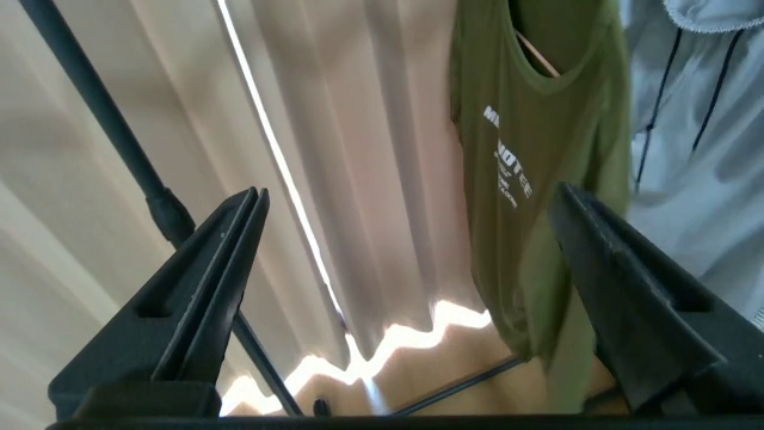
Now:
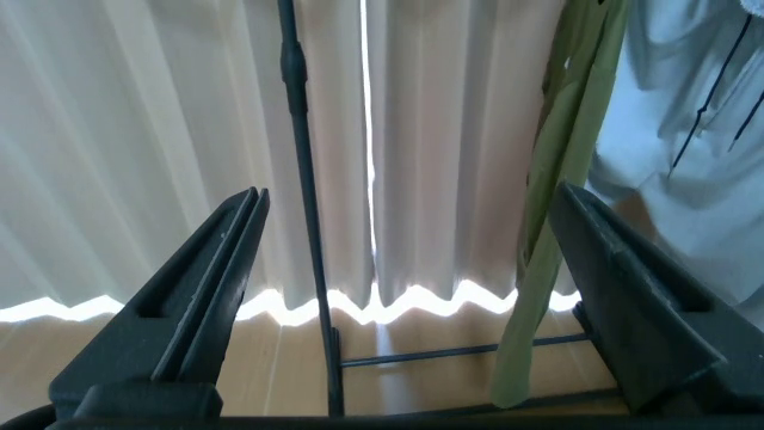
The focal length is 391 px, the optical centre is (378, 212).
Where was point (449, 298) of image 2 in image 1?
[430, 327]
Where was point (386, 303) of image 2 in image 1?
[367, 356]
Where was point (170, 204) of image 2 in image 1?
[94, 331]
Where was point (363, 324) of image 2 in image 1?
[350, 384]
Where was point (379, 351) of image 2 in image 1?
[373, 409]
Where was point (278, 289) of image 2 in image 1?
[250, 376]
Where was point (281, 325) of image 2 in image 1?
[262, 409]
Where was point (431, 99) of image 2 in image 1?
[355, 150]
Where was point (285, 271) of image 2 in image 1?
[250, 357]
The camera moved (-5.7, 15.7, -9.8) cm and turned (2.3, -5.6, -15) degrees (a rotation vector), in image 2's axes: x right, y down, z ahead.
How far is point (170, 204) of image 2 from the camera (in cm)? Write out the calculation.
In image 1: (94, 331)
Lens distortion: small
With the camera's turn undone = (94, 331) rotated by (-2.3, 5.6, 15) degrees = (125, 271)
Disparity in y = 271 − 204 = 67 px
Pixels from centre = 271 − 212 = 59 px
Depth = (focal length × move down − pixels from centre × move ahead) / disparity = (391 × 15.7 − 59 × (-9.8)) / 67 = (6138.7 − (-578.2)) / 67 = 6716.9 / 67 = 100.3 cm
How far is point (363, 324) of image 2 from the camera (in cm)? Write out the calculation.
In image 1: (350, 384)
Lens distortion: small
With the camera's turn undone = (350, 384) rotated by (-2.3, 5.6, 15) degrees = (342, 393)
Disparity in y = 393 − 324 = 69 px
Pixels from centre = 393 − 212 = 181 px
Depth = (focal length × move down − pixels from centre × move ahead) / disparity = (391 × 15.7 − 181 × (-9.8)) / 69 = (6138.7 − (-1773.8)) / 69 = 7912.5 / 69 = 114.7 cm
